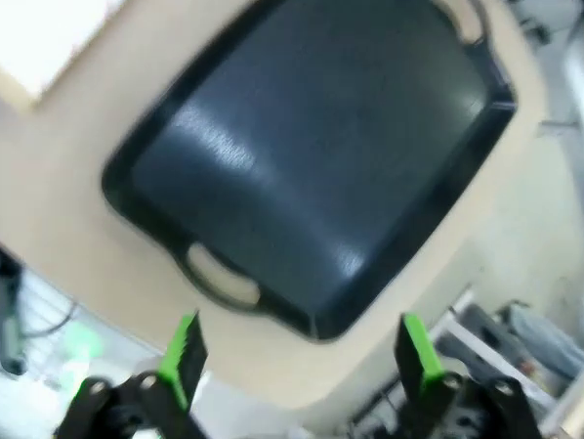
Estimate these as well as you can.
Q: Find the depth of the black tray at pixel (x=312, y=168).
A: 32.4 cm
Q: Roughly how much farther back than the spot at (x=93, y=241) is the spot at (x=263, y=426)?
A: 125.6 cm
Q: Give me the depth of the spot at (x=120, y=366).
A: 46.1 cm
Q: I'd like the distance from the camera to the spot at (x=273, y=318).
A: 33.0 cm
Q: Please report the distance between the lens and the spot at (x=400, y=267).
A: 36.0 cm
